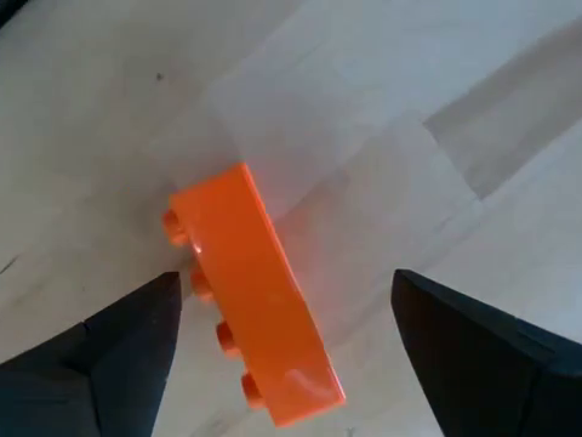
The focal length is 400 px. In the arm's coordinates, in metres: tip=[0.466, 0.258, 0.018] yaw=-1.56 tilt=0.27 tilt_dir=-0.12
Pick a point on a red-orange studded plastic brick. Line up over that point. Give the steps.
Red-orange studded plastic brick: pixel (215, 220)
Where the gripper would land: (292, 286)
Error right in the picture: about -0.020 m
Error up in the picture: about 0.020 m
Picture right, in the arm's axes = (cos(yaw), sin(yaw)) = (cos(-1.56), sin(-1.56)) = (0.011, -1.000)
Picture up, in the arm's axes = (-sin(yaw), cos(yaw)) = (1.000, 0.011)
Move = error right * picture right + error up * picture up = -0.020 * (0.011, -1.000) + 0.020 * (1.000, 0.011) = (0.020, 0.020) m
New position = tip + move = (0.466, 0.258) + (0.020, 0.020) = (0.486, 0.278) m
Length of the move = sqrt(0.020^2 + 0.020^2) = 0.028 m
Lined up already (within 0.02 m)? 0.028 >= 0.02, so no
